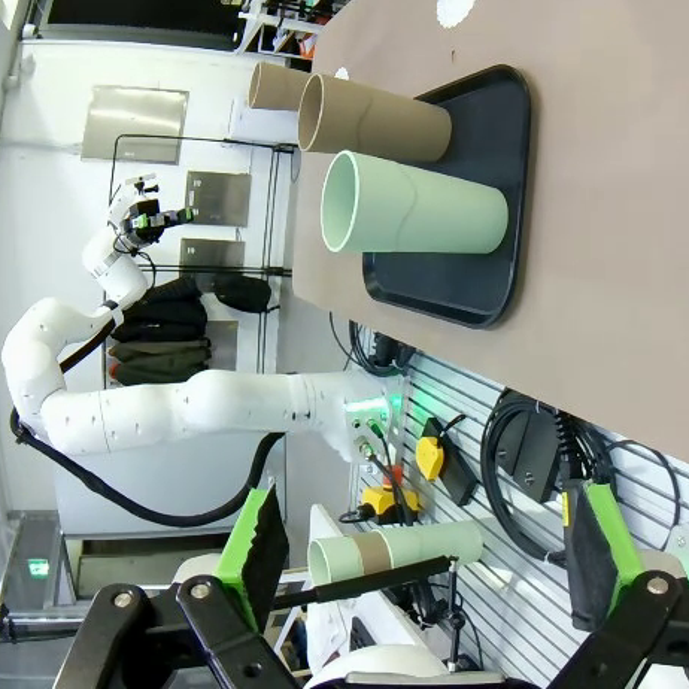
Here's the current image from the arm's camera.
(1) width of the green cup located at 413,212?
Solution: Roughly 7.4 cm.
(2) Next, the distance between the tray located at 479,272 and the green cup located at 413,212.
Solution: Roughly 12.3 cm.
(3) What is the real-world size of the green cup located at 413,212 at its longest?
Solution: Roughly 17.7 cm.
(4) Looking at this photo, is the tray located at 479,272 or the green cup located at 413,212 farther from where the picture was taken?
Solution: The tray.
